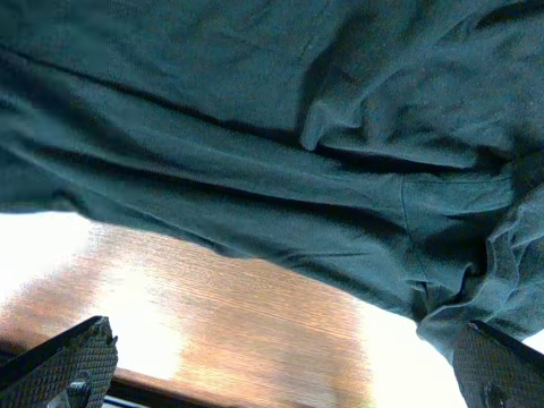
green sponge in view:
0
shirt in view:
1
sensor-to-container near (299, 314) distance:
not in the image
